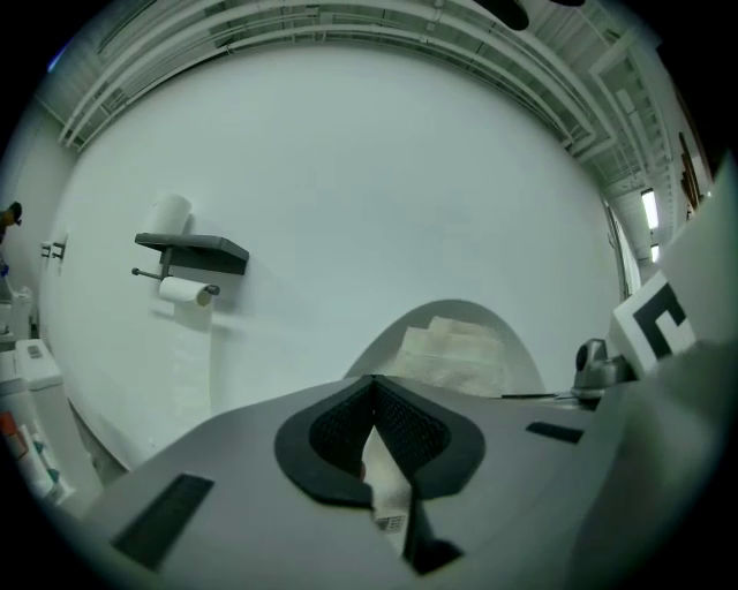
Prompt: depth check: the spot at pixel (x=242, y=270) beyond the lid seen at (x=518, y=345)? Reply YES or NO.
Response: YES.

